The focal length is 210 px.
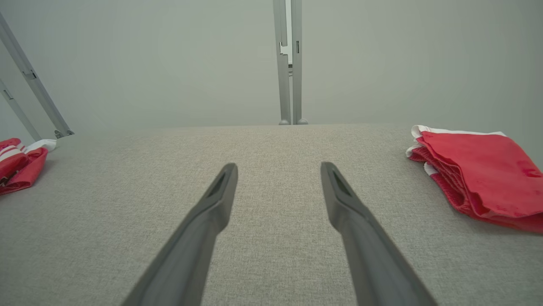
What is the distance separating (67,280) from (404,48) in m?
0.87

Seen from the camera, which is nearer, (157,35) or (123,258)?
(123,258)

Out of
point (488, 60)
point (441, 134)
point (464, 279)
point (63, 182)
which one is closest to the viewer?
point (464, 279)

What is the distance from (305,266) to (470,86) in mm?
839

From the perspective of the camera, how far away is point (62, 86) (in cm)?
80.3

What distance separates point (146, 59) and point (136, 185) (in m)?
0.61

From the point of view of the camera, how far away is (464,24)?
0.57 m

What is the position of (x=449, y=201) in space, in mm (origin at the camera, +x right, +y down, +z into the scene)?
(209, 58, 239)

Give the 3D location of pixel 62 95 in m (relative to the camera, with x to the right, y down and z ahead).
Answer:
(-0.864, -0.233, 0.823)

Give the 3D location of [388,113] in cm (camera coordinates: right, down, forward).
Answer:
(41.6, -13.7, 73.9)

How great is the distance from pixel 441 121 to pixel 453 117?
0.135 ft

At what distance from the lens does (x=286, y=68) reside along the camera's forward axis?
696mm

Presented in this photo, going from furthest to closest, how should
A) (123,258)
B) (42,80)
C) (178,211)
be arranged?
(42,80)
(178,211)
(123,258)

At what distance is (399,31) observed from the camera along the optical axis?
1.983 feet

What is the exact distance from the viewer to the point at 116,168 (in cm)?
35.2

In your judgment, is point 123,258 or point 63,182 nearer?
point 123,258

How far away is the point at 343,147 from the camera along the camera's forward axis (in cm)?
36.0

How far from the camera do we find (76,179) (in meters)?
0.34

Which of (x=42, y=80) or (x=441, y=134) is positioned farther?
(x=42, y=80)

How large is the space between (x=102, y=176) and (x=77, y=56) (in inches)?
27.94

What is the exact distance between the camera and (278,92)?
739mm

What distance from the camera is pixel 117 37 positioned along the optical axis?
69.2cm

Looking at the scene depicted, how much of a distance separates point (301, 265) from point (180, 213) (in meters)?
0.16
